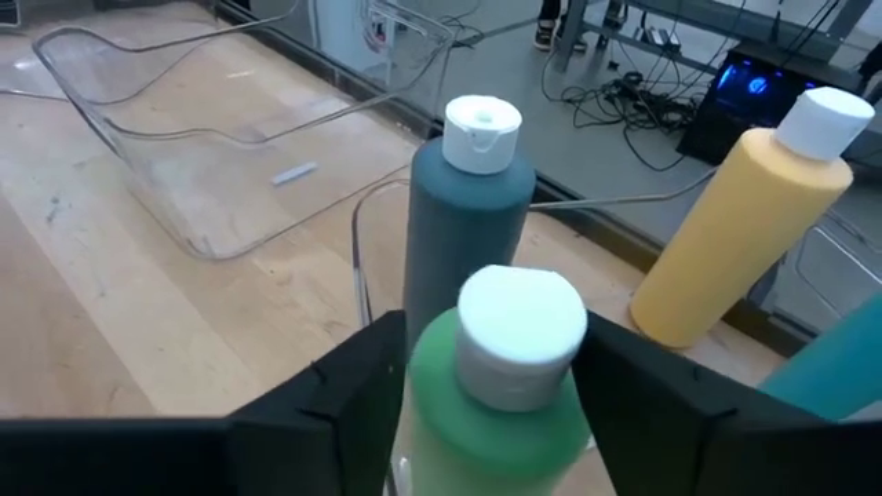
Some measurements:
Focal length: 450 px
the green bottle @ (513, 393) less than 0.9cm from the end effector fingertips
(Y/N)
N
